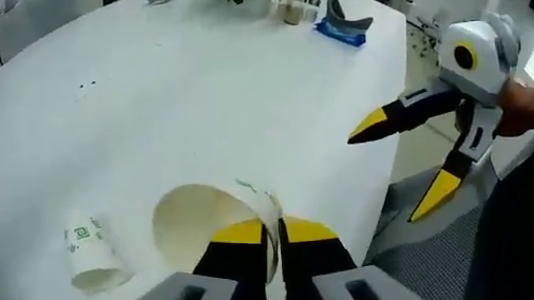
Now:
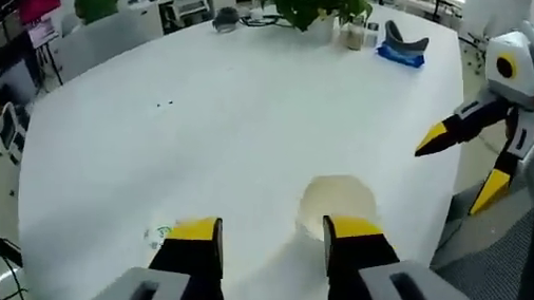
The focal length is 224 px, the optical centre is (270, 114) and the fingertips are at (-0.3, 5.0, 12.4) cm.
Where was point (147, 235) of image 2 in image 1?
[66, 237]
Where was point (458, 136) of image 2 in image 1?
[399, 125]
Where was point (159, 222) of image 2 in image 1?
[77, 222]
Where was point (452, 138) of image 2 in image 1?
[392, 127]
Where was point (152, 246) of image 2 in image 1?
[71, 249]
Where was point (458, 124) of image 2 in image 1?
[400, 111]
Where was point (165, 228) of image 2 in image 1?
[81, 229]
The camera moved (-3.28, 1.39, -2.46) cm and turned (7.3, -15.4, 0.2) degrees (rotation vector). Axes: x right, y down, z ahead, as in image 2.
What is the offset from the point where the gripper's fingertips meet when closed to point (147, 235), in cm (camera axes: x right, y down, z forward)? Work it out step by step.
In image 1: (66, 237)
Lens distortion: too large to triangulate
Depth ~ 20.2 cm
Right of the camera ~ -14.2 cm
Down from the camera ~ 14.0 cm
From the fingertips = (right, down, depth) - fingertips = (-14.2, 14.0, 20.2) - (-0.3, 5.0, 12.4) = (-13.9, 9.0, 7.8) cm
If I closed now, would that point be between the fingertips? no
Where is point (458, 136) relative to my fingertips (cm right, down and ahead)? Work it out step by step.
In image 1: (399, 125)
Lens distortion: too large to triangulate
Depth ~ 19.4 cm
Right of the camera ~ 22.3 cm
Down from the camera ~ 2.6 cm
From the fingertips = (right, down, depth) - fingertips = (22.3, 2.6, 19.4) - (-0.3, 5.0, 12.4) = (22.6, -2.4, 7.0) cm
If I closed now, would that point be between the fingertips? no
